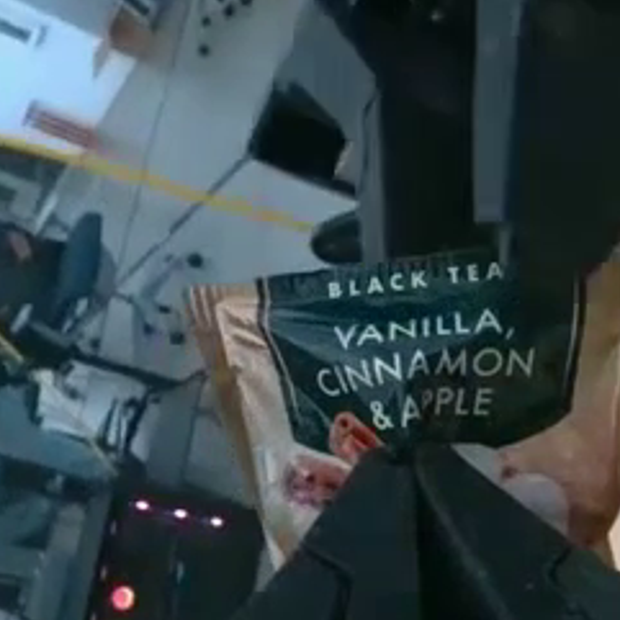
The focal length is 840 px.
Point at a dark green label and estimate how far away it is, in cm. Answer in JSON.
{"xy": [430, 353], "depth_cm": 11.5}
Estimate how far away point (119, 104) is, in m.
6.08
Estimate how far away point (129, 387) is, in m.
3.62
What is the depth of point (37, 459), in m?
3.16
